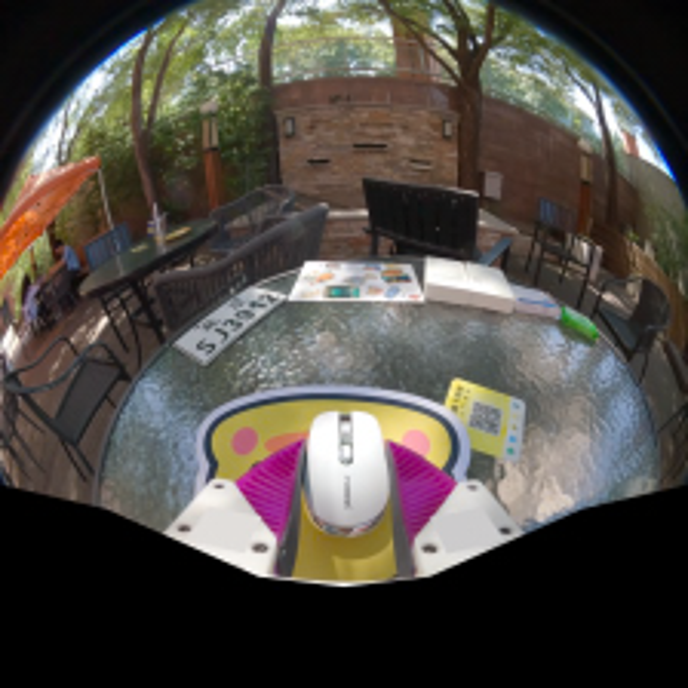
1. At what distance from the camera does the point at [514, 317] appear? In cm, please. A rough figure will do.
36 cm
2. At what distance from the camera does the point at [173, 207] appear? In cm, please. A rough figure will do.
310 cm
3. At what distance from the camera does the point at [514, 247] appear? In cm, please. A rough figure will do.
259 cm
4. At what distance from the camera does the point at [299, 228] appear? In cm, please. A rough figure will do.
66 cm
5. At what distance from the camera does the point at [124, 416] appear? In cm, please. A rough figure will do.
23 cm
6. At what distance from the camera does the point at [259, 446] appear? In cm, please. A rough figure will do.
22 cm
